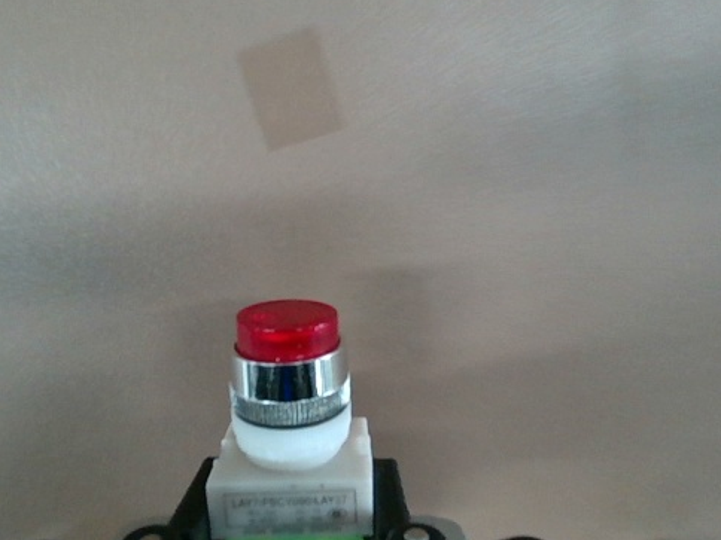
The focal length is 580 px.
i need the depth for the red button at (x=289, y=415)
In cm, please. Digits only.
13

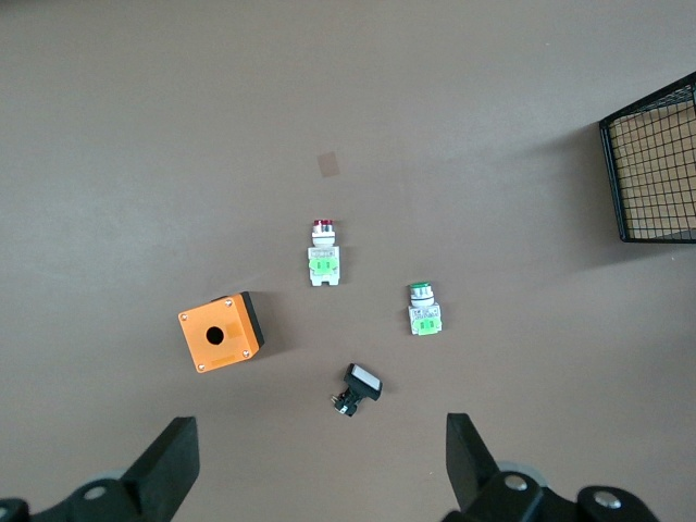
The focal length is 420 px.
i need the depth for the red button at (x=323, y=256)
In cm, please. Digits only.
52

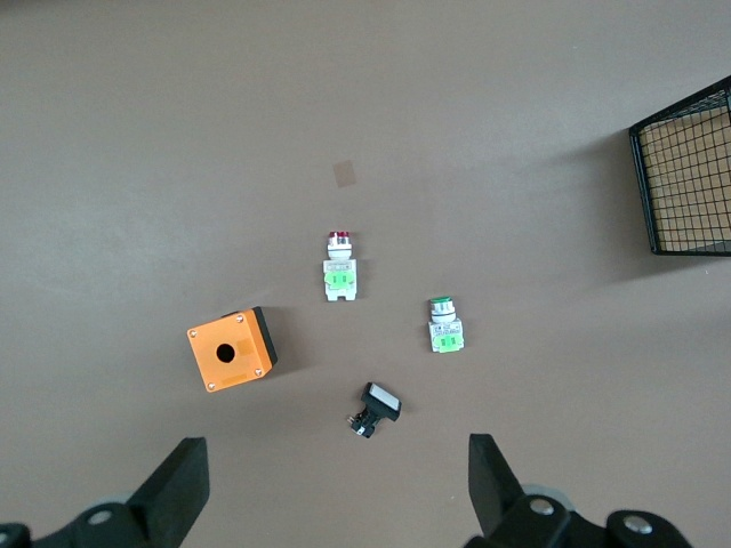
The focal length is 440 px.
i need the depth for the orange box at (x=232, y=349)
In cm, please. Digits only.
50

